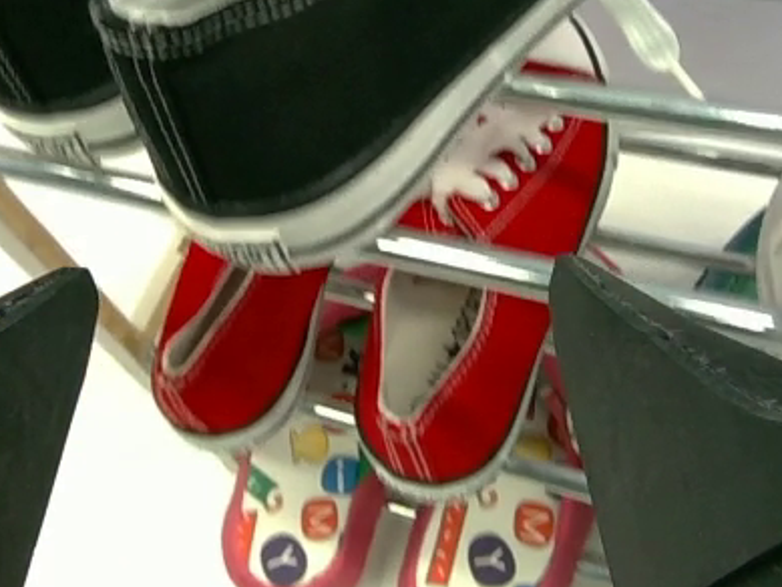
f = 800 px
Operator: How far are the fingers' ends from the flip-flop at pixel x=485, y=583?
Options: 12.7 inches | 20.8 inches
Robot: 12.7 inches
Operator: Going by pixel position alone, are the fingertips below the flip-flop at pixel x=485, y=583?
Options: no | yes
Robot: no
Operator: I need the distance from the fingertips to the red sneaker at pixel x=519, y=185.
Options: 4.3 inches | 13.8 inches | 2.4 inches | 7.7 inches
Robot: 7.7 inches
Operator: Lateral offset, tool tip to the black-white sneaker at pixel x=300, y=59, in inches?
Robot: 0.2 inches to the left
